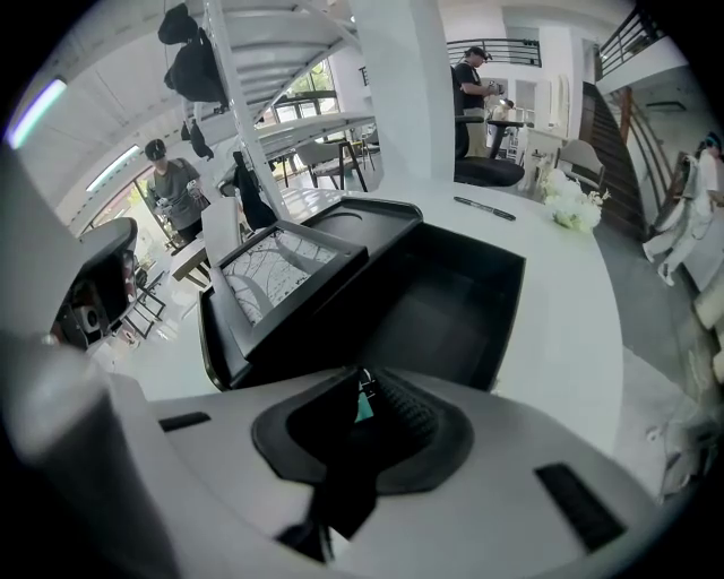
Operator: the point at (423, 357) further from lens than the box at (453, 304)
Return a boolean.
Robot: False
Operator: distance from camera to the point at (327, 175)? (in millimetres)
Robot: 1334 mm
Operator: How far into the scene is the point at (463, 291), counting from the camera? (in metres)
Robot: 0.175 m
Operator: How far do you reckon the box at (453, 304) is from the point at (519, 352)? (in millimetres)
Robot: 83 mm
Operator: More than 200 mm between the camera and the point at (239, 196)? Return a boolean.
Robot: True
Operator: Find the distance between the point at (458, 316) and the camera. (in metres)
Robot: 0.157 m
